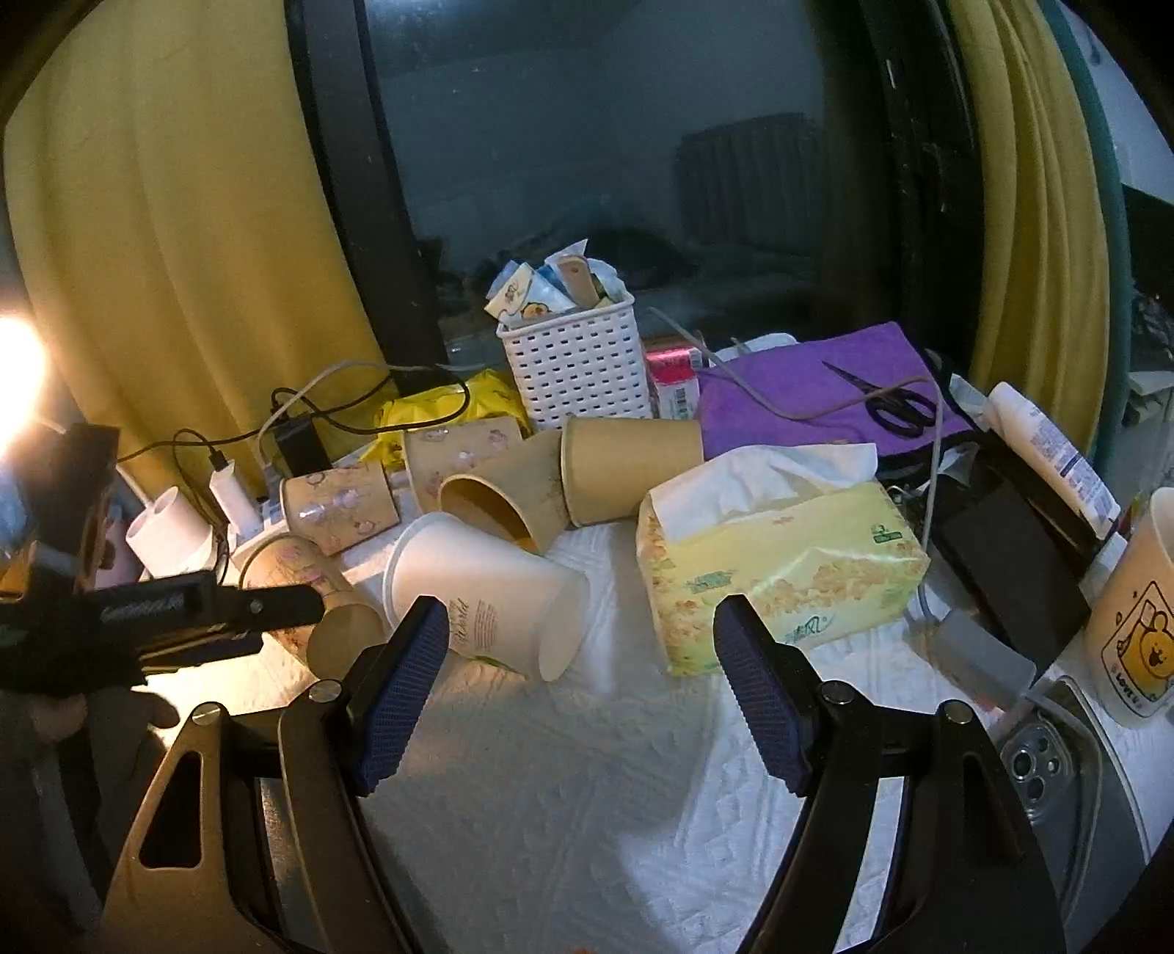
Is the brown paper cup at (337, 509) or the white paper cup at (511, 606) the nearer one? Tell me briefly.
the white paper cup
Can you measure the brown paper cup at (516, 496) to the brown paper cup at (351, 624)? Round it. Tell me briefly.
Best guess: 0.11 m.
